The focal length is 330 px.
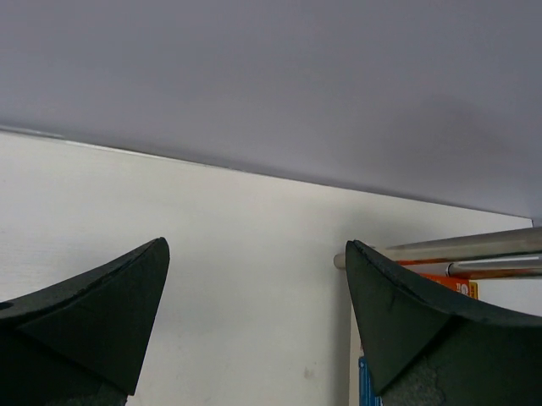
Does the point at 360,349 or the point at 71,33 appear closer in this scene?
the point at 71,33

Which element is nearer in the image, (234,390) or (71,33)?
(71,33)

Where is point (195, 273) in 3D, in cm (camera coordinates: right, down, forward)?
(-8.7, 7.8, 39.0)

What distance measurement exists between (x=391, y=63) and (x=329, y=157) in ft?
0.596

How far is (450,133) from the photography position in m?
0.353

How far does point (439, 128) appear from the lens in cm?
34.2

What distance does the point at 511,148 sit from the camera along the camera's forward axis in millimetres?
390

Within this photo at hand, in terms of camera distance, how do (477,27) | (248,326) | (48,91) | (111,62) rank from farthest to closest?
1. (248,326)
2. (48,91)
3. (111,62)
4. (477,27)

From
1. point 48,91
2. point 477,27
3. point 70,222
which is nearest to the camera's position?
point 477,27

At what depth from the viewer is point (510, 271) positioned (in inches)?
16.51

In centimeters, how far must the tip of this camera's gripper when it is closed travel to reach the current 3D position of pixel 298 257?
31.6

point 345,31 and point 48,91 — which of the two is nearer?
point 345,31

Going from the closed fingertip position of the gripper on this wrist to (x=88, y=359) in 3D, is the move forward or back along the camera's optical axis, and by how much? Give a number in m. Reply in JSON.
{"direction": "back", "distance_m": 0.066}

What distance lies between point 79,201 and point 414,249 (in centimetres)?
36.5

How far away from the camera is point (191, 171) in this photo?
0.414m

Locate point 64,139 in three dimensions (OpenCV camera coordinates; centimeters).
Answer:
(-22.1, -7.3, 35.6)

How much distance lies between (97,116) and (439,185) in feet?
1.589

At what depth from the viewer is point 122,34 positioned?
0.210 m

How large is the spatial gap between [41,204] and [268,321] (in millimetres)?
286

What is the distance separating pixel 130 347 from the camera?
0.355 feet

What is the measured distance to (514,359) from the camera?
5.0 centimetres

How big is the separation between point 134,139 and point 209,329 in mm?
231

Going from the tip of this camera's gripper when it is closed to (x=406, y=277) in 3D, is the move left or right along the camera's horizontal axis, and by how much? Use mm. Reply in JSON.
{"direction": "right", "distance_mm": 46}

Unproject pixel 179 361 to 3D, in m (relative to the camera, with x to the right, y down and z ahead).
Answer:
(-0.098, 0.170, 0.363)

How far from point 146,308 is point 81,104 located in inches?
9.58

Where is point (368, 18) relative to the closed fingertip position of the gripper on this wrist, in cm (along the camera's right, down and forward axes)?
(6.5, -13.1, 5.0)

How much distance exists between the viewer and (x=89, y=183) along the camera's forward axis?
35.8 cm
